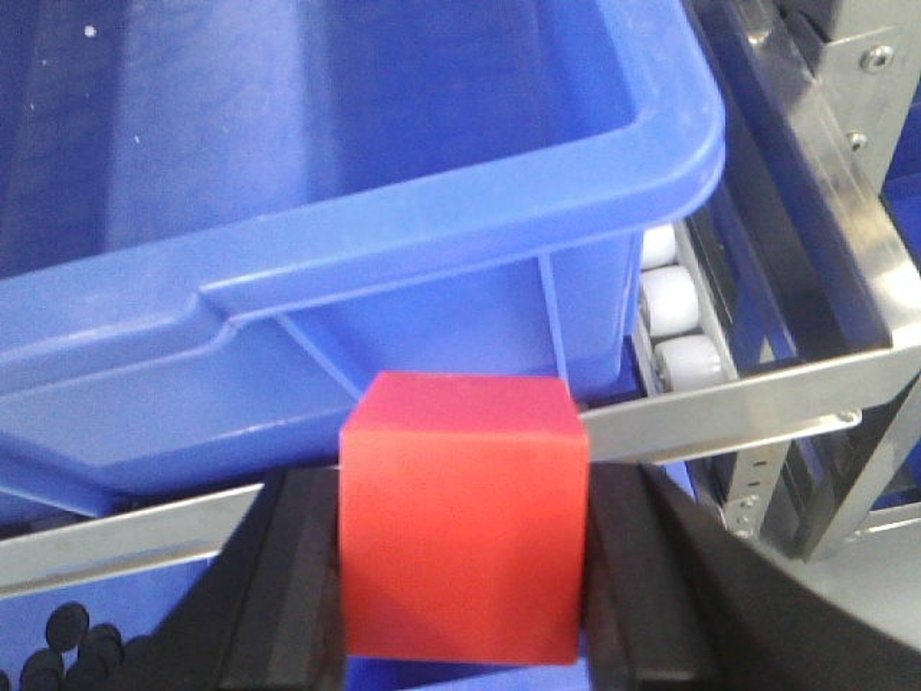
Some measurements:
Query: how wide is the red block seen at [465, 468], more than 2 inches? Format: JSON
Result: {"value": false}
